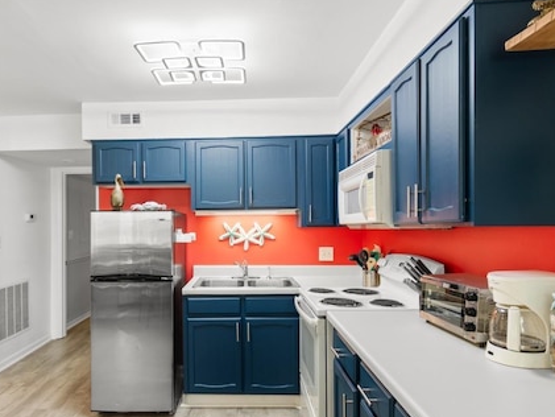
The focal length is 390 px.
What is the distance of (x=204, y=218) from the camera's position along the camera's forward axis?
3.68 metres

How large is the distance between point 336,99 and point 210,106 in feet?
3.48

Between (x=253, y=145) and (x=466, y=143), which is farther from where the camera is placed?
(x=253, y=145)

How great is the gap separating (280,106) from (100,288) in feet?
6.81

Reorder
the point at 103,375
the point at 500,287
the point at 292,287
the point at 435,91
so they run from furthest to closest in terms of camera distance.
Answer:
the point at 292,287 → the point at 103,375 → the point at 435,91 → the point at 500,287

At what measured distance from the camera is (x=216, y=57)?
234 centimetres

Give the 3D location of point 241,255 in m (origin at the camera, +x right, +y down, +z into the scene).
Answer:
(-0.35, 0.44, 3.69)

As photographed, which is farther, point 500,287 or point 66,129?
point 66,129

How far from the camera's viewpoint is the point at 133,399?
2.78 m

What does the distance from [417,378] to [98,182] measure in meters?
2.85

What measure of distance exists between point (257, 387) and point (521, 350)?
82.1 inches

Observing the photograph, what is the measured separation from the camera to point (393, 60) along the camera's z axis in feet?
7.34

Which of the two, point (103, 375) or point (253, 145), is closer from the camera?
point (103, 375)

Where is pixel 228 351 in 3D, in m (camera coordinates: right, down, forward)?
(-0.39, 1.11, 3.00)

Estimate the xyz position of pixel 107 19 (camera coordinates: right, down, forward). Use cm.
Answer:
(-87, -97, 195)

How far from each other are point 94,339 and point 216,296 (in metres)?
0.98

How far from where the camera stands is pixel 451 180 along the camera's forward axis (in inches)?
62.9

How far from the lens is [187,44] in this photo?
7.54ft

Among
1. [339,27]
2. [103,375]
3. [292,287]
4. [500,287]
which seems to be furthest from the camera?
[292,287]

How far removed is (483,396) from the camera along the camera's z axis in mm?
1154

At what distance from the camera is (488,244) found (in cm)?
196

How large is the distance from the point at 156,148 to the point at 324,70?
1.49 metres

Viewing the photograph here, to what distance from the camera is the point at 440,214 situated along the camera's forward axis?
5.51ft
